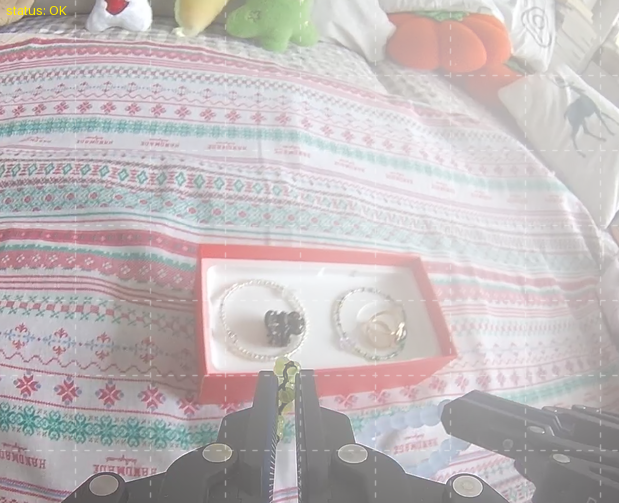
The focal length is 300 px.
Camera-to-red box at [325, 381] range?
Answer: 22.3 cm
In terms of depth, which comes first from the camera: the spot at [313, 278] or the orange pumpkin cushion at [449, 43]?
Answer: the spot at [313, 278]
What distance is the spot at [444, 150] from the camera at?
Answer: 50.9 cm
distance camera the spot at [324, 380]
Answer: 22.0 cm
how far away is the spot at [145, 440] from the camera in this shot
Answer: 18.5 cm
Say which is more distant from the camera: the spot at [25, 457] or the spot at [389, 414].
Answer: the spot at [389, 414]
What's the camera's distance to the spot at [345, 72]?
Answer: 60.9 cm
